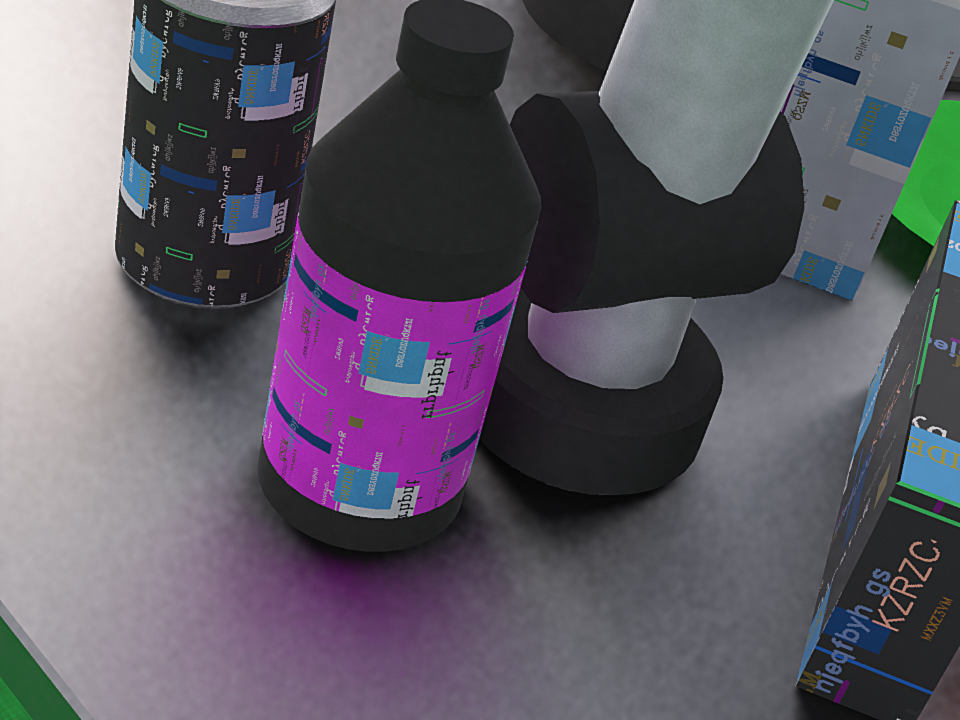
Q: Along the viewing direction, how far away is the bottle at pixel (400, 292)?
A: It's about 44.9 centimeters away.
Q: Now find how far the bottle at pixel (400, 292) is from the spot at pixel (257, 64).
A: My estimate is 11.9 centimeters.
Q: For my depth test, please say which of the spot at pixel (797, 258) and the spot at pixel (257, 64) is the farther object.
A: Looks like the spot at pixel (797, 258).
Q: Depth estimate for the spot at pixel (348, 655), please.
A: 47.7 centimeters.
Q: How much more depth does the spot at pixel (31, 175) have than the spot at pixel (130, 610)?
A: 15.8 centimeters, approximately.
